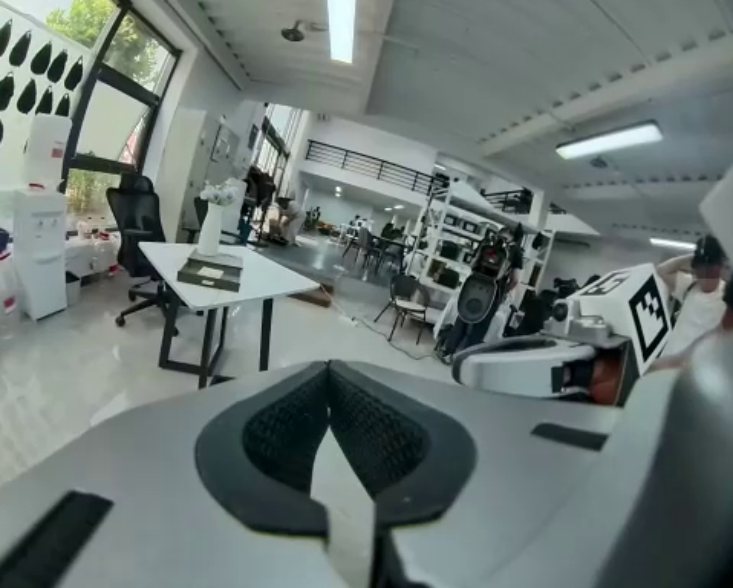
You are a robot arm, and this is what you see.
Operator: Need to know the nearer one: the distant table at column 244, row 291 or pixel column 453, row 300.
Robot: distant table at column 244, row 291
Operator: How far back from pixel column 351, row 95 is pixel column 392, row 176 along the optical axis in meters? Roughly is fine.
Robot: 2.2
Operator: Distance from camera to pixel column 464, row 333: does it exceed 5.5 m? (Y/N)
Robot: N
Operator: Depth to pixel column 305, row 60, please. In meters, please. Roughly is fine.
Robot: 1.8
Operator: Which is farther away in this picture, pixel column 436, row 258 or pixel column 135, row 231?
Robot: pixel column 436, row 258
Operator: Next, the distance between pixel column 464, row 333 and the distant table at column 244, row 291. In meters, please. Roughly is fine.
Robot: 2.4
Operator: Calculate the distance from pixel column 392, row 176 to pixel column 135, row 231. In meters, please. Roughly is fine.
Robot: 4.9
